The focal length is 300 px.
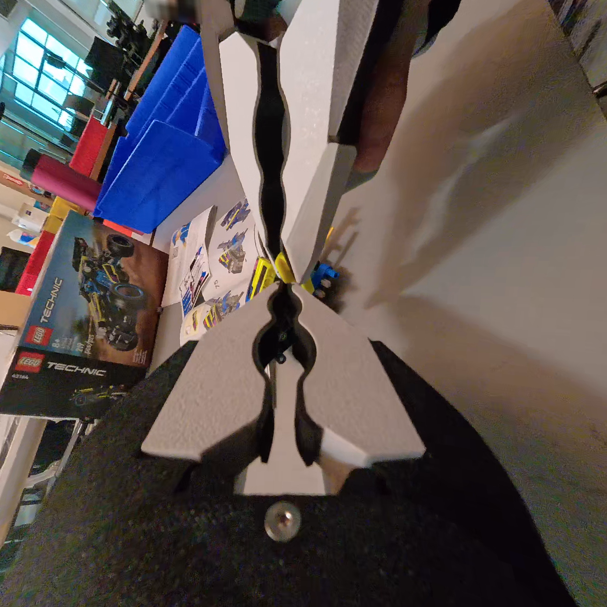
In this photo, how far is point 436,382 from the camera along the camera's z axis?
0.503ft

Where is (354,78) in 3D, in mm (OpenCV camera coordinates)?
(14, -67, 94)

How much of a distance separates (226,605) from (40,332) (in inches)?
15.53

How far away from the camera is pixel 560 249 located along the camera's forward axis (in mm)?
140

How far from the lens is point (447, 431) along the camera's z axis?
0.070 metres

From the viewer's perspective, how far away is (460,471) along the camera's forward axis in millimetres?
62

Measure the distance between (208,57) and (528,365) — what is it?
0.194 metres

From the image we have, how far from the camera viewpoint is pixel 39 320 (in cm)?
31.3

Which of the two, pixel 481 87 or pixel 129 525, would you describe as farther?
pixel 481 87

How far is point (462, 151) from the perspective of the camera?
19.0 cm

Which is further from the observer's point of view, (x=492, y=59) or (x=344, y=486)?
(x=492, y=59)

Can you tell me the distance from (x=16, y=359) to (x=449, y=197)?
42.0 centimetres

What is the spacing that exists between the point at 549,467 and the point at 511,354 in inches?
1.77

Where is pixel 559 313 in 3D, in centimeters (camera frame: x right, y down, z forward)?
(10.7, 0.5, 13.2)

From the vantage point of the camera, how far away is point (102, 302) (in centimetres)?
37.0

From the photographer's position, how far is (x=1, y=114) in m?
4.766

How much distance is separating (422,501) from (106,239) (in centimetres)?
47.4

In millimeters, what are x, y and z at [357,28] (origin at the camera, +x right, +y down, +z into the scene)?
(15, -77, 89)

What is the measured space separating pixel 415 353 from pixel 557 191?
3.91 inches

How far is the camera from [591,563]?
10.2cm

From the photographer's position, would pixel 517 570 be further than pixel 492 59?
No
